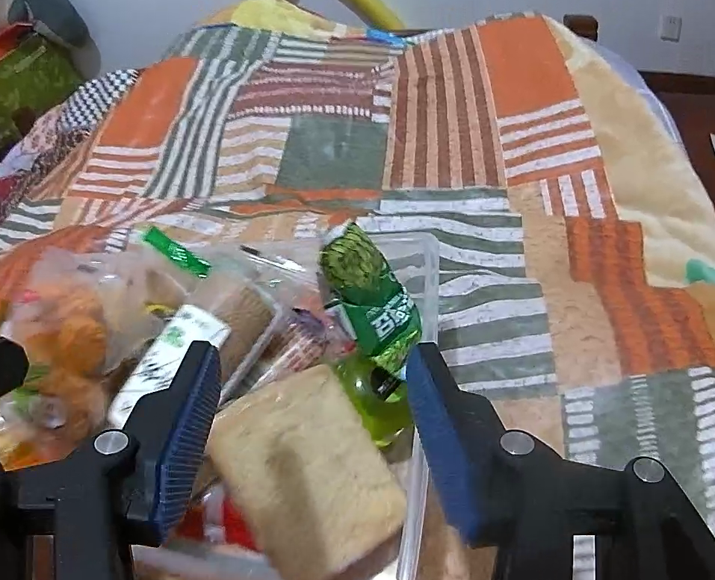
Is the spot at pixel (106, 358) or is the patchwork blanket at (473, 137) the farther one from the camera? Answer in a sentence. Out of the spot at pixel (106, 358) and the patchwork blanket at (473, 137), the one further from the camera is the patchwork blanket at (473, 137).
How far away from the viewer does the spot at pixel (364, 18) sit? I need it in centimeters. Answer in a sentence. Relative to the camera, the spot at pixel (364, 18) sits at a depth of 129.0 cm.
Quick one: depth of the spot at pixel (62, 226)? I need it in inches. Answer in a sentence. The spot at pixel (62, 226) is at a depth of 19.1 in.
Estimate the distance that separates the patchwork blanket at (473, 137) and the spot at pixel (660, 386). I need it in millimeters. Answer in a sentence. The patchwork blanket at (473, 137) and the spot at pixel (660, 386) are 344 mm apart.
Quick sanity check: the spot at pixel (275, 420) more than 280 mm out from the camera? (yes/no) No.
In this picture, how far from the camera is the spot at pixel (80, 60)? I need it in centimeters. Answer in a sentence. The spot at pixel (80, 60) has a depth from the camera of 142.2 cm.
